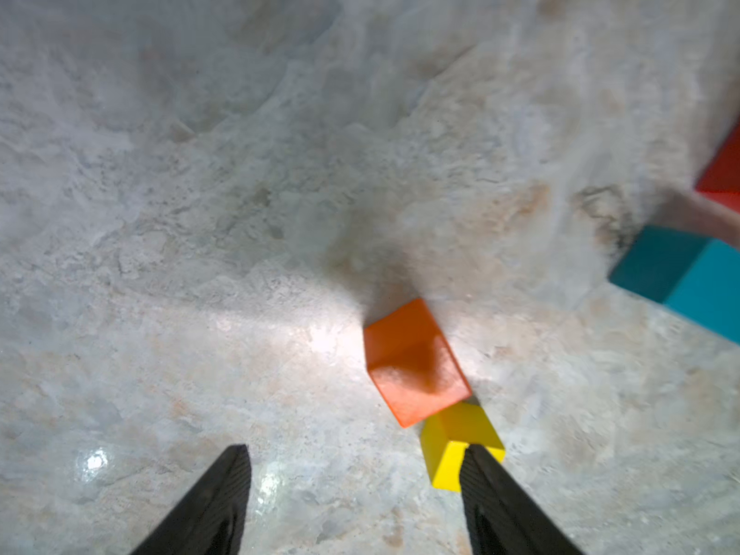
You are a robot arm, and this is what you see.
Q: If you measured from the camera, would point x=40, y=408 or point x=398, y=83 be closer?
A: point x=398, y=83
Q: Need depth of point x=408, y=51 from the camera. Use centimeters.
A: 10.7
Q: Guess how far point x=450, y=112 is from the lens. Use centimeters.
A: 11.3
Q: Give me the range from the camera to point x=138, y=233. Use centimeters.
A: 11.7
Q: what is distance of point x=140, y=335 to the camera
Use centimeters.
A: 12.9
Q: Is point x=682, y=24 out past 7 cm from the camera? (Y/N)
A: Y
